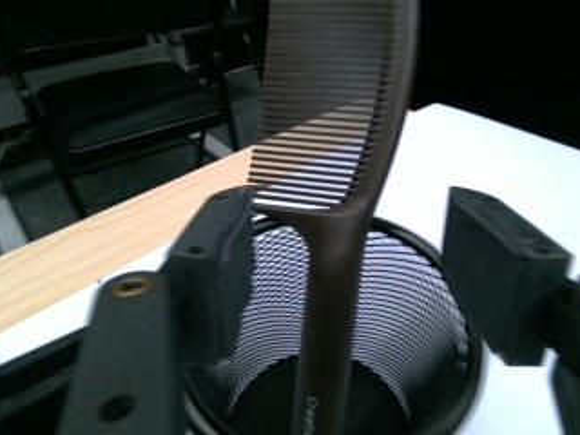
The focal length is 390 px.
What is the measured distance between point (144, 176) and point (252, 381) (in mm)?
1399

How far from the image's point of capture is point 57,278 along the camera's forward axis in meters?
0.288

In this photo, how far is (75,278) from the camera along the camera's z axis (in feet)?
0.943

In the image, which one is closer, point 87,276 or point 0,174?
point 87,276

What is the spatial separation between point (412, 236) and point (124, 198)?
4.552 ft

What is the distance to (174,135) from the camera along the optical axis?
37.64 inches

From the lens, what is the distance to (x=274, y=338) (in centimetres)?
19.2

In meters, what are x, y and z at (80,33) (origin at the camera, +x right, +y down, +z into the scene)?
(-0.406, -0.359, 0.798)

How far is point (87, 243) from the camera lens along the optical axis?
317mm

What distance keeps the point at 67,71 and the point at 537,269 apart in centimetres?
148.3

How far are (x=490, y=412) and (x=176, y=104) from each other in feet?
3.138

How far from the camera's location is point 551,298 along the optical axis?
7.0 centimetres

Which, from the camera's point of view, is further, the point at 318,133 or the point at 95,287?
the point at 95,287

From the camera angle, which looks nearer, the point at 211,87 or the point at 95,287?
the point at 95,287

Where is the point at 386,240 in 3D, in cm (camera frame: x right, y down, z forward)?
(3.5, 0.8, 13.9)

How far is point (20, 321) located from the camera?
26.0cm

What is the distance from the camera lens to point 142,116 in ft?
3.088
